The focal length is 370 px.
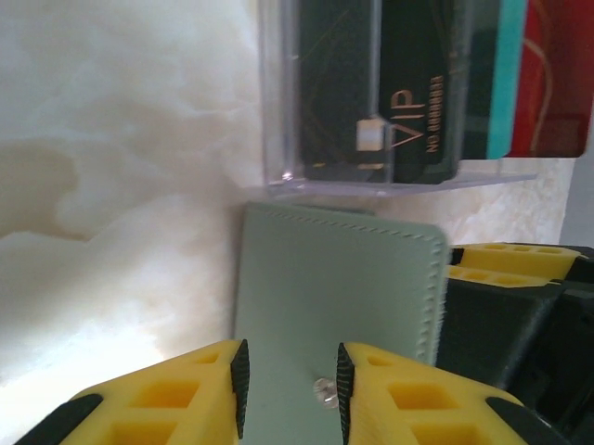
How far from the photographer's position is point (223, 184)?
135mm

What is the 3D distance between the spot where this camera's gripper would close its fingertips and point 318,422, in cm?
3.5

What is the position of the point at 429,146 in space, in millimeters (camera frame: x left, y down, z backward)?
(-48, -28, -127)

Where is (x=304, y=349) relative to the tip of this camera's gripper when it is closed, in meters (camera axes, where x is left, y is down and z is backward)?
(-0.004, 0.006, -0.025)

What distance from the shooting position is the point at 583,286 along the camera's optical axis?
0.12m

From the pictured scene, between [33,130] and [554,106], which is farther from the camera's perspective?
[554,106]

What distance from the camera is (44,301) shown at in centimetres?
10.2

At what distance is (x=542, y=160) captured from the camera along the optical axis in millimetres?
384

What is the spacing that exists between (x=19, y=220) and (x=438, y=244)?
0.362ft

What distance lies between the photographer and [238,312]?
0.461ft

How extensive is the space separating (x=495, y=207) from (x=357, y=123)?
0.24 metres

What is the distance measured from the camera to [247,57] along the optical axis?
0.13m

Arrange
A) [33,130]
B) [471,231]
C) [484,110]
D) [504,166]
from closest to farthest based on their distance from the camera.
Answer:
[33,130] < [484,110] < [471,231] < [504,166]

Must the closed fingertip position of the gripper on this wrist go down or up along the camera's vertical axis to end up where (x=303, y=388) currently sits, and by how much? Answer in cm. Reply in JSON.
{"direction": "down", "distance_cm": 1.8}

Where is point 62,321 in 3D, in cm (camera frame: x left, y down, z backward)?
(6.7, 2.8, -10.7)

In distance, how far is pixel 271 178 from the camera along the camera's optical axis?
0.15 meters

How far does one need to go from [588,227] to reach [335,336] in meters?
0.57

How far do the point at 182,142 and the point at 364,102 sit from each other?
0.07 m

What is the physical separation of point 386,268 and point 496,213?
0.876 ft

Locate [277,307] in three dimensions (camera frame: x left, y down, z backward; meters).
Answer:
(0.005, 0.029, -0.128)

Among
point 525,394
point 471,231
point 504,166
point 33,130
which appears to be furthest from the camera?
point 504,166

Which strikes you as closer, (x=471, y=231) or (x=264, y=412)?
(x=264, y=412)

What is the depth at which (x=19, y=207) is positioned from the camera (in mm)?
95

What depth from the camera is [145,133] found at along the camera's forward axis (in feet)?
0.37

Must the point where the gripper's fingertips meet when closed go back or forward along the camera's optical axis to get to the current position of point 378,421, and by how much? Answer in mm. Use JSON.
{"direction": "back", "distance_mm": 36}

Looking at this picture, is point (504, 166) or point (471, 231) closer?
point (471, 231)
